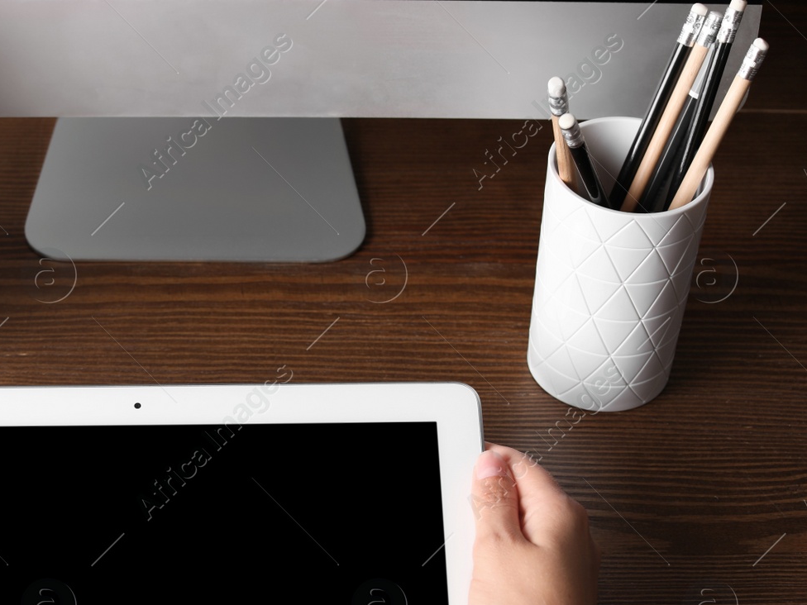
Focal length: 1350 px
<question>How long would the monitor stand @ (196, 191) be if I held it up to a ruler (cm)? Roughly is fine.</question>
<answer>15 cm</answer>
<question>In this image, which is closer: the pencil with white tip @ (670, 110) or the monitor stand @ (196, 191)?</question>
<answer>The pencil with white tip</answer>
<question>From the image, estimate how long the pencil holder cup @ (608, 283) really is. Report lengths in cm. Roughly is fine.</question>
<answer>12 cm</answer>
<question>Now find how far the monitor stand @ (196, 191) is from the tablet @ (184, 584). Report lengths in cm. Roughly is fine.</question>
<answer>22 cm</answer>
